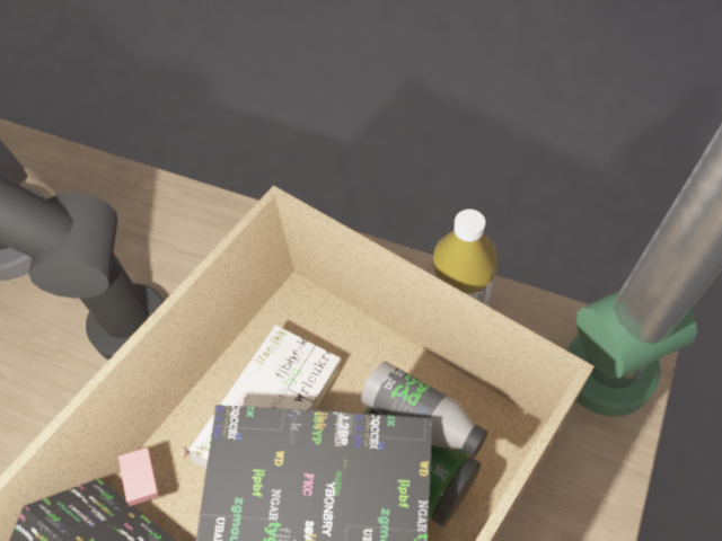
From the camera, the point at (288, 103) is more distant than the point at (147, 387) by 135.5 centimetres.
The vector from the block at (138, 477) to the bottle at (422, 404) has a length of 29.8 centimetres.
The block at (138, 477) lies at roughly 75.8 centimetres from the camera.
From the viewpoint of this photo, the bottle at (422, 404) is 74.7 centimetres away.
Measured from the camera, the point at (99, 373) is 74.2 centimetres away.
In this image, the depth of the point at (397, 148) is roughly 206.1 centimetres.
